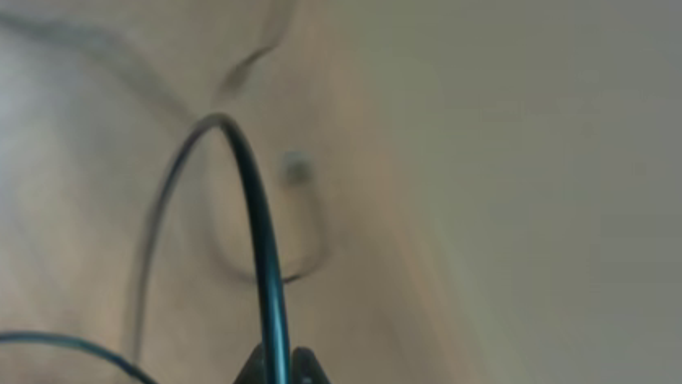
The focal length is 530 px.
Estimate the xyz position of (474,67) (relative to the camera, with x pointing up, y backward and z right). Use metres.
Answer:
(0.100, -0.436, 0.106)

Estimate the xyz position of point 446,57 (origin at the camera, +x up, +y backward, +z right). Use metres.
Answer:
(0.112, -0.448, 0.087)

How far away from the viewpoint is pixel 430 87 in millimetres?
469

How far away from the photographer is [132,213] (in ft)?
1.102

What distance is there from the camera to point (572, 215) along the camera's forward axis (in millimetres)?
443

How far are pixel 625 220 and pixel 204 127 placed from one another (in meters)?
0.323

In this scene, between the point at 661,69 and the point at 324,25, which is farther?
the point at 324,25

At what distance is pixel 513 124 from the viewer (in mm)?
438

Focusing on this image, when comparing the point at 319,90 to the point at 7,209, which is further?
the point at 319,90

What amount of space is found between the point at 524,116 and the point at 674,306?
18.3cm

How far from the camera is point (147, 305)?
13.25 inches

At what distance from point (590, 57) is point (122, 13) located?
32.2 centimetres

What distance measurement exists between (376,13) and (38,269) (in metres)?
0.339

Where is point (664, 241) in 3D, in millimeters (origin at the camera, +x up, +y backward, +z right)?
(-36, -408, 235)

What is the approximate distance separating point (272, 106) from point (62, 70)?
16.3 cm

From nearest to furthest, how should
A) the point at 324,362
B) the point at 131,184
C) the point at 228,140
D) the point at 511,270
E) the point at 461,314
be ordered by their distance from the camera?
the point at 131,184 → the point at 228,140 → the point at 324,362 → the point at 511,270 → the point at 461,314

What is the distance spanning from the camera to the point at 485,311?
0.549 metres

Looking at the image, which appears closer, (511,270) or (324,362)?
(324,362)

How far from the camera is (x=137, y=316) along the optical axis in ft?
1.088

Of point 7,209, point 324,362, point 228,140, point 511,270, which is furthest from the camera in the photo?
point 511,270

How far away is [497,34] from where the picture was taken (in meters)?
0.413

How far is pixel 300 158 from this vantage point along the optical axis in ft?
1.440

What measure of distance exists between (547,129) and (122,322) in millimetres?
340
